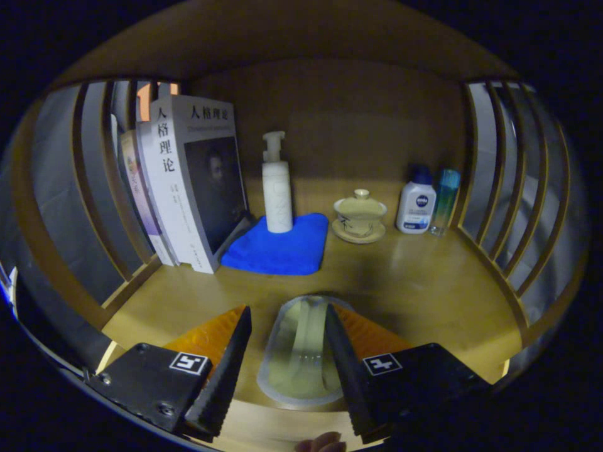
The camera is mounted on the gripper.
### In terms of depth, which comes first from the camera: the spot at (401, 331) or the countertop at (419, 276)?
The spot at (401, 331).

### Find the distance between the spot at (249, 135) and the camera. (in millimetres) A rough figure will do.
304mm.

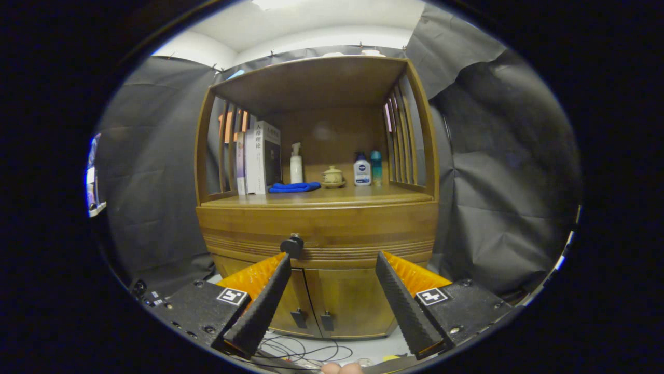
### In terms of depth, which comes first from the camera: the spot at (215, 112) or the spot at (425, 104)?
The spot at (425, 104).

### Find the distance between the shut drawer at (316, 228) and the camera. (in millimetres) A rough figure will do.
292mm.

